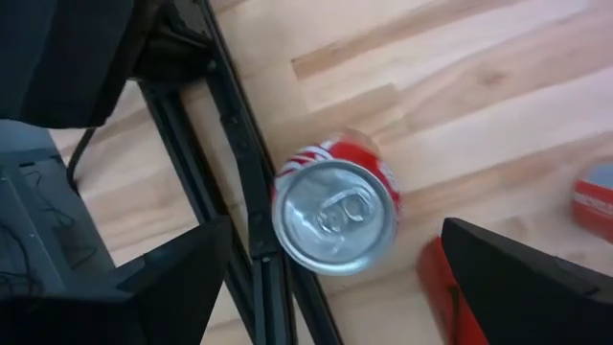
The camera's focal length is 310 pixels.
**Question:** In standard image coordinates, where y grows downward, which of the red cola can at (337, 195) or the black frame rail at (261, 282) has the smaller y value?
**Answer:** the red cola can

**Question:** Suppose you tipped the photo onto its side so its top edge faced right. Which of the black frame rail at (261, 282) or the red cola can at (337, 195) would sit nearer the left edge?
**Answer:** the black frame rail

